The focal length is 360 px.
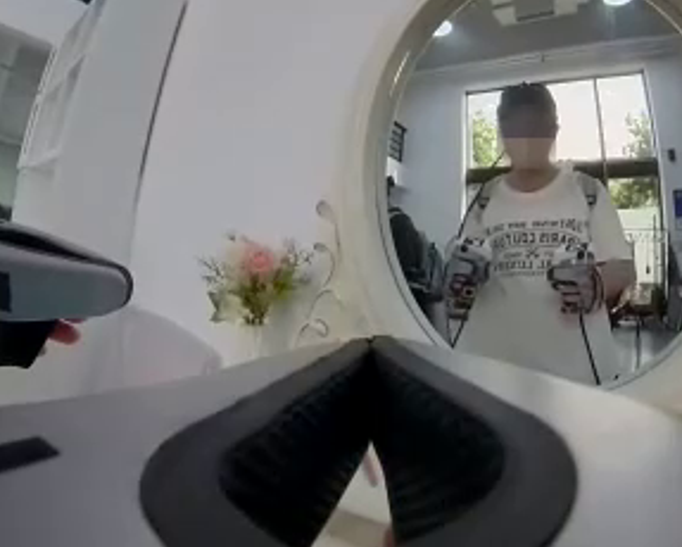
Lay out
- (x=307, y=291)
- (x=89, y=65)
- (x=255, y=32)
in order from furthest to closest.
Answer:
(x=89, y=65) > (x=255, y=32) > (x=307, y=291)

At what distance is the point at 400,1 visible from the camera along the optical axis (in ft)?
1.455

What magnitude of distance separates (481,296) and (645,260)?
19.4 centimetres

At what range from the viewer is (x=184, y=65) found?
35.29 inches

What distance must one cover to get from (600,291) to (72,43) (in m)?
1.764

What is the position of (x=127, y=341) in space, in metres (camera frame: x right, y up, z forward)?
(-0.590, -0.212, 0.970)

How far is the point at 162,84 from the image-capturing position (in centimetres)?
98.6

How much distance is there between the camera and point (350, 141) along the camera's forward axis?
49.1cm

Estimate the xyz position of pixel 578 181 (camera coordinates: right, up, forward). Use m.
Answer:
(0.279, 0.093, 0.361)

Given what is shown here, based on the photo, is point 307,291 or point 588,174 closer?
point 588,174

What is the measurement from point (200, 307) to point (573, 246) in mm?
694

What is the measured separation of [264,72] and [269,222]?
1.045 feet

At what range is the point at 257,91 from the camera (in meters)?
0.660

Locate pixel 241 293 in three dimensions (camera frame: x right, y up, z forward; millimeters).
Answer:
(-146, -32, 538)

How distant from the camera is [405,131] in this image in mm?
484

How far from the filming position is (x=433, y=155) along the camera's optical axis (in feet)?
1.523

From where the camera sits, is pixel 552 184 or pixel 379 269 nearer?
pixel 552 184

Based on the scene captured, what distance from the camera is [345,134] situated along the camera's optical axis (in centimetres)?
50.4

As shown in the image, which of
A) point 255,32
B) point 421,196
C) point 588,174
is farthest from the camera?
point 255,32

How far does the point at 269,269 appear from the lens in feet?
1.694

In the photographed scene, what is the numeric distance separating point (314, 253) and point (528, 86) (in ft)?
1.261

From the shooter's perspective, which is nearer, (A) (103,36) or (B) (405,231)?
(B) (405,231)

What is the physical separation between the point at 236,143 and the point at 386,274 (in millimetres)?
435
